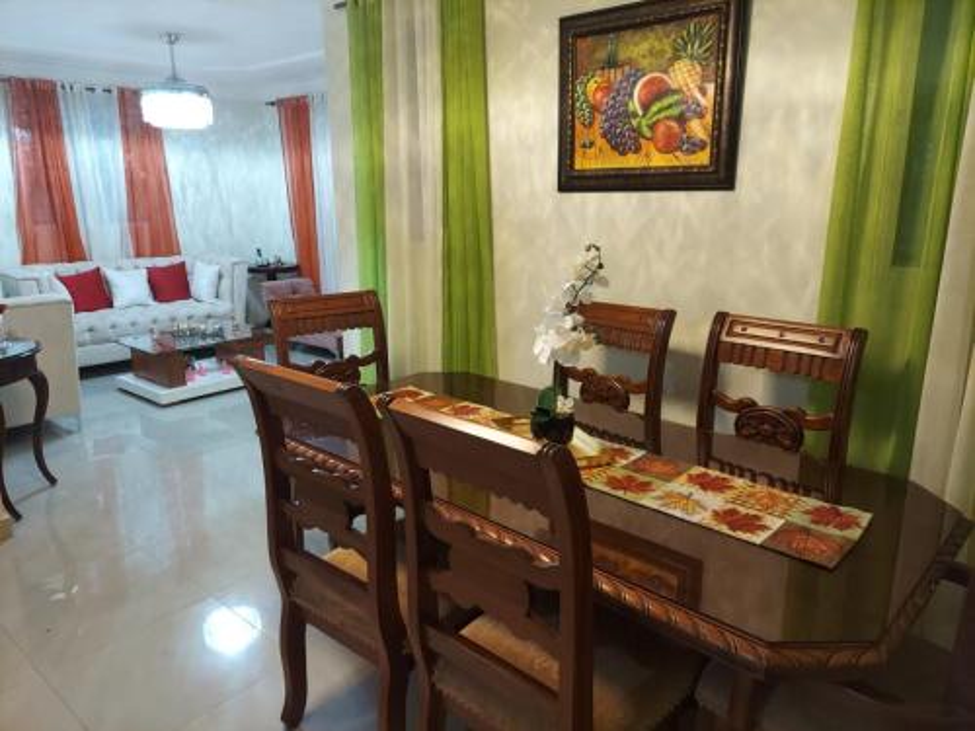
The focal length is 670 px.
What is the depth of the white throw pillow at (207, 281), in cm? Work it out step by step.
Edges: (205, 261), (205, 302)
Real size ≈ 35.7 cm
Size in pixels = 302 - 261 = 41 px
Distance from the camera = focal length × real size / size in pixels = 670 × 35.7 / 41 = 583.4 cm
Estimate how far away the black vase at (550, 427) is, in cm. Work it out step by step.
Edges: (530, 427), (574, 427)
Real size ≈ 11.0 cm
Size in pixels = 574 - 530 = 44 px
Distance from the camera = focal length × real size / size in pixels = 670 × 11.0 / 44 = 167.5 cm
